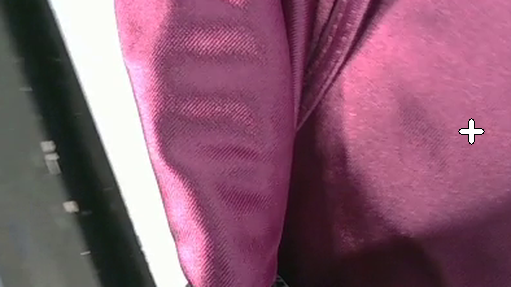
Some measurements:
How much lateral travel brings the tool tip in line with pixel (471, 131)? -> 2.0 inches to the right
